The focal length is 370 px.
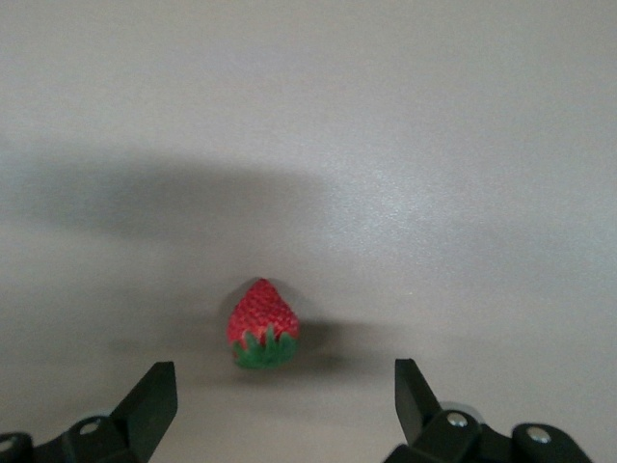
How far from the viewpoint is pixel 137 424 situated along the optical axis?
11.6 centimetres

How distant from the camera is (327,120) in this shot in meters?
0.174

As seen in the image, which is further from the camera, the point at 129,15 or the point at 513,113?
the point at 513,113

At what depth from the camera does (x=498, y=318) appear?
0.192 meters

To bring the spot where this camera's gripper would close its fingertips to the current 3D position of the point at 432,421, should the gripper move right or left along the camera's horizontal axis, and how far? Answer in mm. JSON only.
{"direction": "right", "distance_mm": 46}

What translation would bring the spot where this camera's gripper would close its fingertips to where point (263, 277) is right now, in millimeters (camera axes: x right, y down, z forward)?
(-12, -39, 14)

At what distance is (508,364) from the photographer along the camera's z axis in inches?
7.70

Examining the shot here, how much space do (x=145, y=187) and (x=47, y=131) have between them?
0.154 feet

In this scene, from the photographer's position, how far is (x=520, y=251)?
7.44 inches

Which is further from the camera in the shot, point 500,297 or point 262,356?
point 500,297

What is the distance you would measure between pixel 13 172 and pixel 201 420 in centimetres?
14.2

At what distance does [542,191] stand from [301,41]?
0.459ft

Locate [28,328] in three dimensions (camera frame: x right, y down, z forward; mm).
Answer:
(-129, 43, 168)

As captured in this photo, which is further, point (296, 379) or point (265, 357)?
point (296, 379)

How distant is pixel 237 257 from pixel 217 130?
0.059m

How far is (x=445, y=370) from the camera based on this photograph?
0.192 metres

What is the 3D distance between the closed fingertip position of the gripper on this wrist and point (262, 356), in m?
0.014

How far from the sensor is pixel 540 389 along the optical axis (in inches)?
7.83

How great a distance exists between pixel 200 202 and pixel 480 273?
0.142 m

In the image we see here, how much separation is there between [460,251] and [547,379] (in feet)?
0.289

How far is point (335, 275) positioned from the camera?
18.2cm

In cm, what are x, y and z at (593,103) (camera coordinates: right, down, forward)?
(14.2, -6.5, 18.6)

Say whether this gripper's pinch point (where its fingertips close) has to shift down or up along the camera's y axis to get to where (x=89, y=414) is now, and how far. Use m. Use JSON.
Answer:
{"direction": "down", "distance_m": 0.026}

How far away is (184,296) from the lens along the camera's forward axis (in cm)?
17.5

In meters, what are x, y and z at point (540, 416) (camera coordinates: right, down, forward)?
(0.125, 0.099, 0.201)
